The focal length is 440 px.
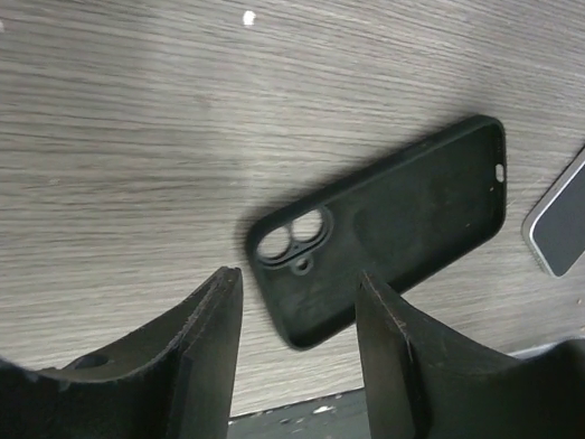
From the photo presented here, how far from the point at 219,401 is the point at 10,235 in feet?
0.322

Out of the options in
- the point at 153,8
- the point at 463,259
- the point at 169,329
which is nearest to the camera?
the point at 169,329

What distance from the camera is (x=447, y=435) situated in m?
0.059

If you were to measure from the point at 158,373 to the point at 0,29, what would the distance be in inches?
4.92

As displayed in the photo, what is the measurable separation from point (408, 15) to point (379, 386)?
160 mm

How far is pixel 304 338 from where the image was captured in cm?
22.3

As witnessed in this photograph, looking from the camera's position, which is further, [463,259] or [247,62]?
[463,259]

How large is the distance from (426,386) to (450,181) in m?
0.180

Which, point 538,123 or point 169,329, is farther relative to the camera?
point 538,123

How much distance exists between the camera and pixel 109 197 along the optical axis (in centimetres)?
16.4

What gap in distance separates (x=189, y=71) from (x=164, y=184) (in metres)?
0.043

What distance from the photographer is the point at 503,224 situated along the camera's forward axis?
272mm

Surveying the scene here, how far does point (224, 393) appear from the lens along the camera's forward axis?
0.121 m

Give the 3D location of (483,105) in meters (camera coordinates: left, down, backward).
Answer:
(-0.102, -0.061, -0.231)

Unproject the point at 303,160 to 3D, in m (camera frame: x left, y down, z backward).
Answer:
(-0.005, -0.026, -0.195)

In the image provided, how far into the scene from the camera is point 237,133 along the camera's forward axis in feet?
0.583

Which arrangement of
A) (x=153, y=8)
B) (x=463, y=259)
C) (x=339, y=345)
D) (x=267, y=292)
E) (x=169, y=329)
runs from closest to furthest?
(x=169, y=329)
(x=153, y=8)
(x=267, y=292)
(x=339, y=345)
(x=463, y=259)

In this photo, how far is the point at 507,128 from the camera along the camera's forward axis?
0.801 ft

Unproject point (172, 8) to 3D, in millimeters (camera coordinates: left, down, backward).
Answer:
(41, -72, -153)

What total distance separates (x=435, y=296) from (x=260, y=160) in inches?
5.80

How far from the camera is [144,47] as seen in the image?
153 millimetres

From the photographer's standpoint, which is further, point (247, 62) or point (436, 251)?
point (436, 251)

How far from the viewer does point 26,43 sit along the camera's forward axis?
0.456ft
